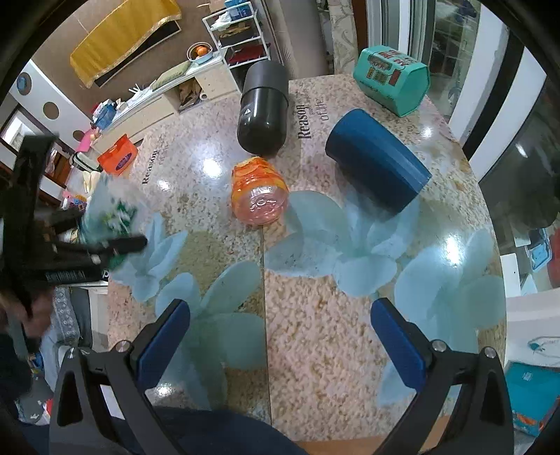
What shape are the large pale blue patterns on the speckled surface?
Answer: Flower or petal shapes
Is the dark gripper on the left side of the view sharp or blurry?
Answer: The dark gripper on the left looks blurry.
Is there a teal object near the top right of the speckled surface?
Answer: Yes, there is.
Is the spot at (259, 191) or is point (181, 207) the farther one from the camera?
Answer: Point (181, 207) is the more distant one.
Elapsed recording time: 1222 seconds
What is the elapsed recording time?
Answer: The elapsed recording time is 1222 seconds.
